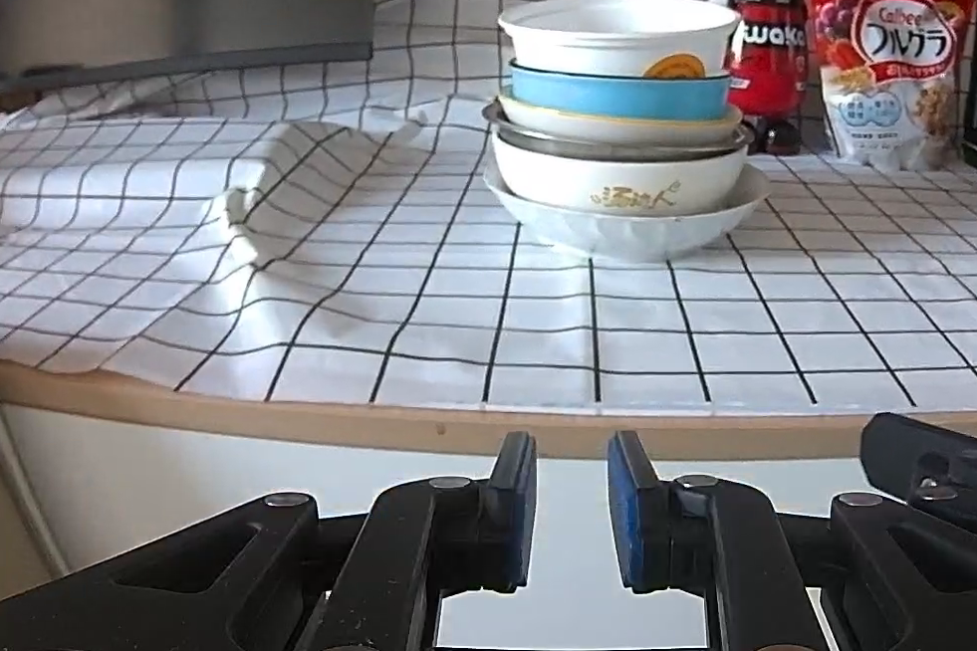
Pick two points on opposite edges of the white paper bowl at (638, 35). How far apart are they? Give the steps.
Real size ≈ 13.1 cm
Opposite edges: (503, 30), (730, 39)
Size in pixels = √((730 − 503)² + (39 − 30)²) = 227 px
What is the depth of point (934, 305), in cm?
40.4
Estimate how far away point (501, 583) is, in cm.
10.1
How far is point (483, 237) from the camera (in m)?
0.494
